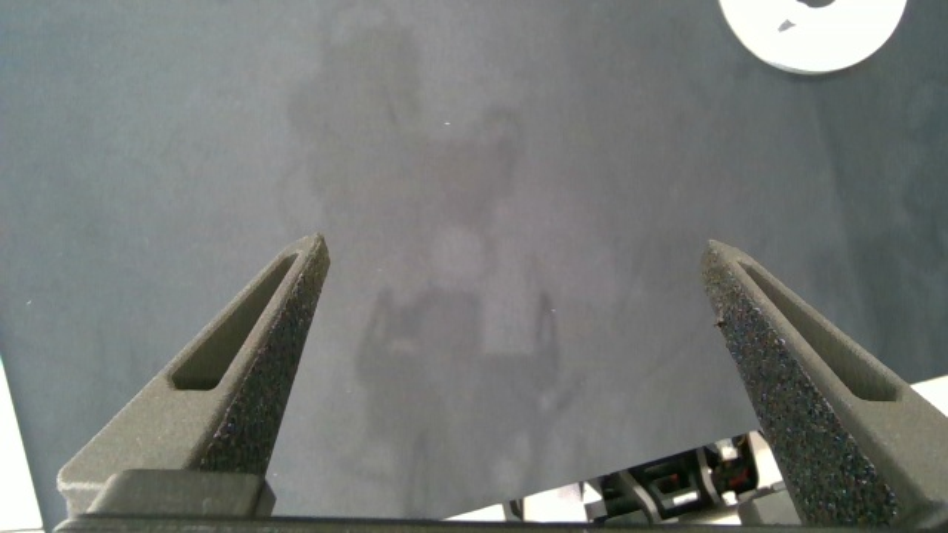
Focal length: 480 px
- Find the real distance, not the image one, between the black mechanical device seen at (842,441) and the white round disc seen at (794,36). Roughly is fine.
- 15 inches.
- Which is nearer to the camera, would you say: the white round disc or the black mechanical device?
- The black mechanical device.
